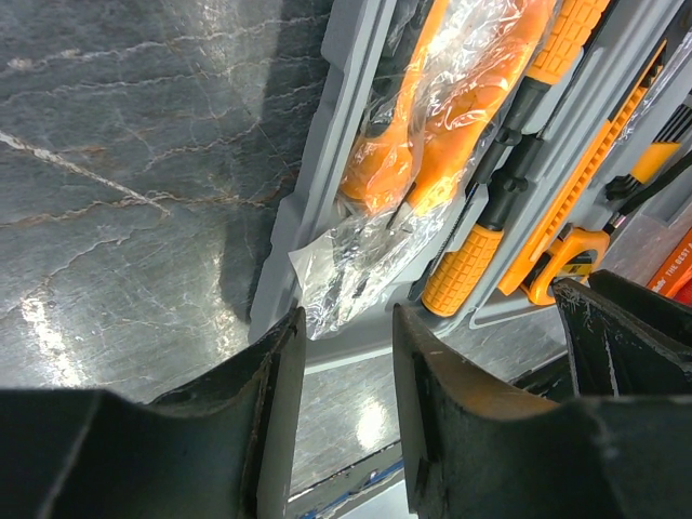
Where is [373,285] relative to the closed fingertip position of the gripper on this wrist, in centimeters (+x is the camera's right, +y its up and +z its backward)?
(1.0, 1.0, -1.7)

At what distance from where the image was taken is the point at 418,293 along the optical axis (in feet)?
0.677

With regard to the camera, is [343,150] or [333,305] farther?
[333,305]

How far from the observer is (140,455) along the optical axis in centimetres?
4.0

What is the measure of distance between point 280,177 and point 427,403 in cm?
9.1

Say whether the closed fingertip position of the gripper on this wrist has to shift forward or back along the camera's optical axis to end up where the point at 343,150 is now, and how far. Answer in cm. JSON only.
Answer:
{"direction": "back", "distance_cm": 3.7}

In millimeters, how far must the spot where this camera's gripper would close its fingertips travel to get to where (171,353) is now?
73

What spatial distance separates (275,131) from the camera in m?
0.129

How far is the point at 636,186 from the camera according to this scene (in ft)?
0.832

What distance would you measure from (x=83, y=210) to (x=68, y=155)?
16 millimetres

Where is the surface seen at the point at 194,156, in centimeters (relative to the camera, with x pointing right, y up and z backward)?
(-4.5, 3.0, -12.0)

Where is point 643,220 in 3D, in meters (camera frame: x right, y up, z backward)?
(0.253, 0.035, -0.364)

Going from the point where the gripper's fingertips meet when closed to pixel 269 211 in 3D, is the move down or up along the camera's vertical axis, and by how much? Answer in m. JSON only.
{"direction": "up", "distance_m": 0.037}

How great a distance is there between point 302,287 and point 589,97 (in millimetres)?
131

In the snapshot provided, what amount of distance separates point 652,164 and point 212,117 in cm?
25.2

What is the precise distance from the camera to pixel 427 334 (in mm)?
113

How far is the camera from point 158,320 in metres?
0.152

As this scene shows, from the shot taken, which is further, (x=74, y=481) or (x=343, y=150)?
(x=343, y=150)

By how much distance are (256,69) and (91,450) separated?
0.345ft

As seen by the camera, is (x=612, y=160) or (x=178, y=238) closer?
(x=178, y=238)

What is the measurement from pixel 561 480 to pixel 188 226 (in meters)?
0.124

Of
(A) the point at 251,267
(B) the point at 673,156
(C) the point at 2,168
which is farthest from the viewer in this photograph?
(B) the point at 673,156

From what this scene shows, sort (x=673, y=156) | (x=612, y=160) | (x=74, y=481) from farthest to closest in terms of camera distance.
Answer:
(x=673, y=156), (x=612, y=160), (x=74, y=481)

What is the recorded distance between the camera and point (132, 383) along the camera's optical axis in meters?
0.165

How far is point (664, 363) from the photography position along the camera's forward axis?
203mm

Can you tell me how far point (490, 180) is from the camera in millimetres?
182

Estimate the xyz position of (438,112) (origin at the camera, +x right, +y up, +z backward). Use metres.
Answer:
(0.026, 0.045, -0.129)
